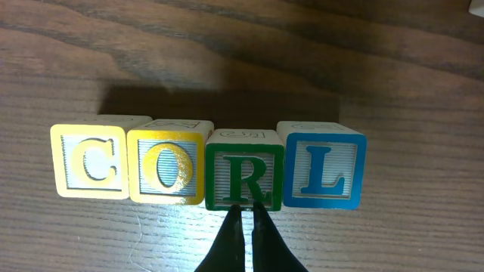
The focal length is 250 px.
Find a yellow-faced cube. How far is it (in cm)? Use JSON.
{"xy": [165, 142], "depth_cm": 9.2}
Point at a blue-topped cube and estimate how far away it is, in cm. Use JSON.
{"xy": [325, 146], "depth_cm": 9.1}
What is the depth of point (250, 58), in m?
0.115
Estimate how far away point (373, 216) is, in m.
0.128
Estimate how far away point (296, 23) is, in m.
0.112
